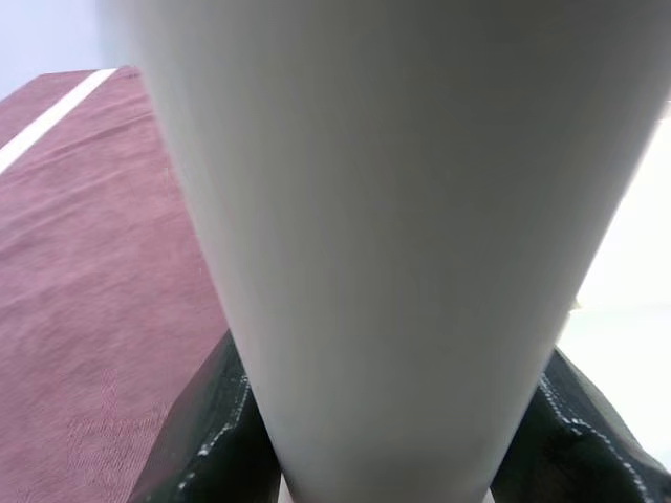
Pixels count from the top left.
Has the surface at <196, 384> got more than 1.8 inches of space between it and the camera?
Yep.
Guess how far the surface at <256, 406> is from the lens. (in inches) Digits only.
2.4
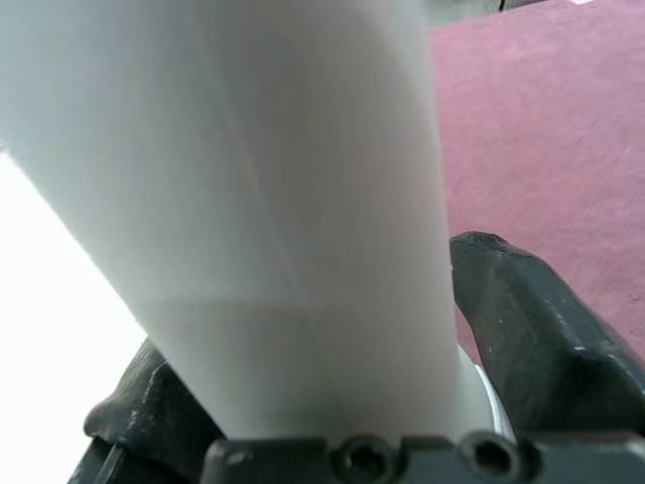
Has the surface at <177, 385> got more than 5 inches of space between it and the camera?
Nope.
Guess how far the surface at <487, 253> is from the lens. (in inches) Digits only.
3.1
